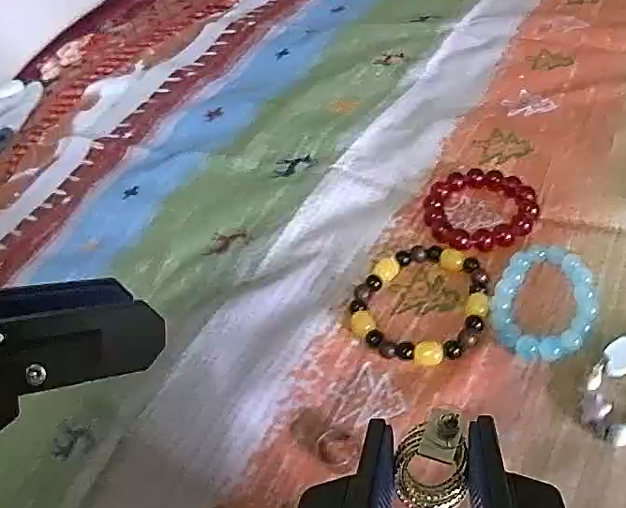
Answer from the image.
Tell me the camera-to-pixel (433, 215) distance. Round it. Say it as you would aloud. Thirty-five centimetres
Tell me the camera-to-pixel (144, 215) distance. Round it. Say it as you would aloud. Forty-four centimetres
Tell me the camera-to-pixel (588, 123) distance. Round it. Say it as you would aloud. Thirty-seven centimetres
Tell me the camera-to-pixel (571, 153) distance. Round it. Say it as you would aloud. Thirty-five centimetres
